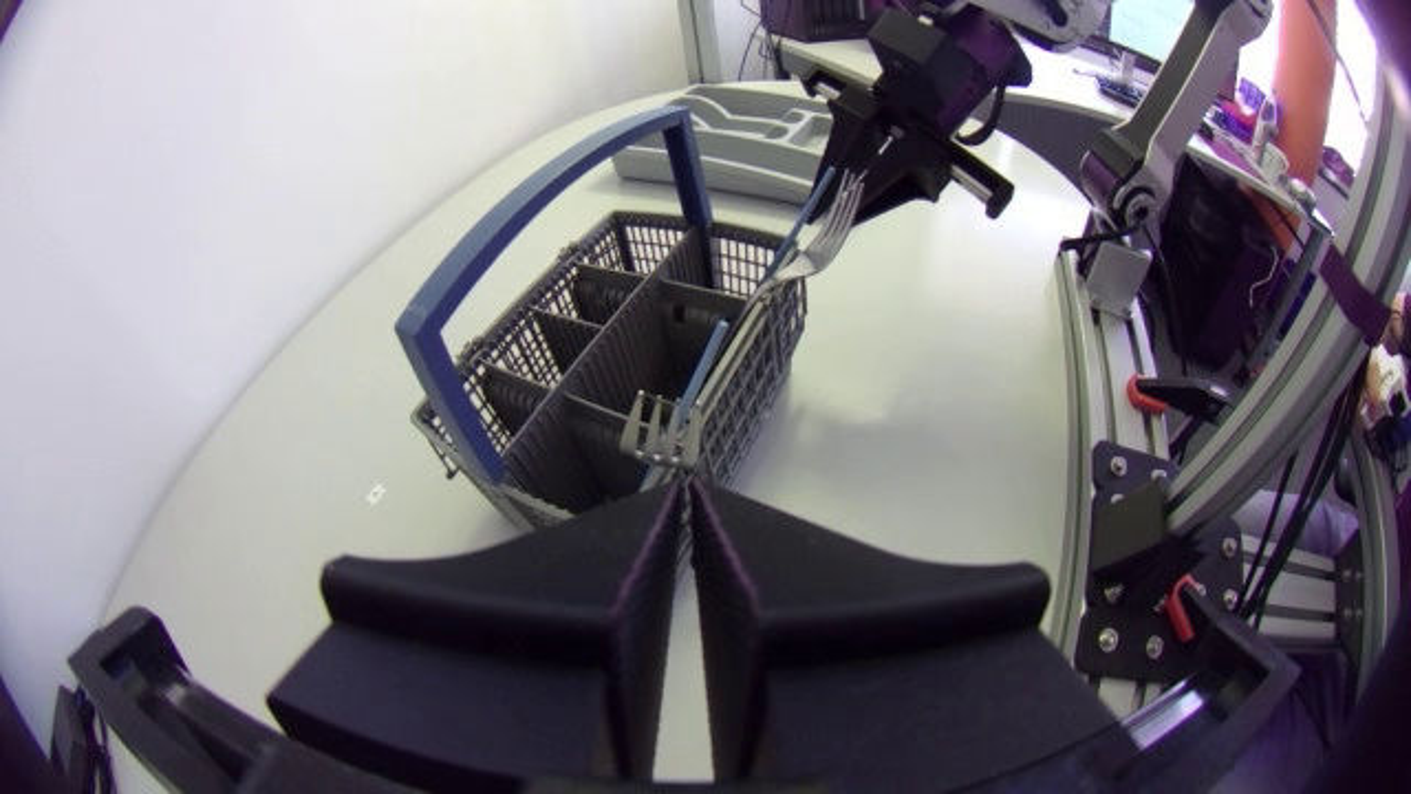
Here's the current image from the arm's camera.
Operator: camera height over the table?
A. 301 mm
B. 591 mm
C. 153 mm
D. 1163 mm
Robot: A
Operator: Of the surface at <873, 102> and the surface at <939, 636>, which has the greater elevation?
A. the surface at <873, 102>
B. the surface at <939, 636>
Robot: B
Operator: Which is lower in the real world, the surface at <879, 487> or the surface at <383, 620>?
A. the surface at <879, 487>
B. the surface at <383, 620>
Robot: A
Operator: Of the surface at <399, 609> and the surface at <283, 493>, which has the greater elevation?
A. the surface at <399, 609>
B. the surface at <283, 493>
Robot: A
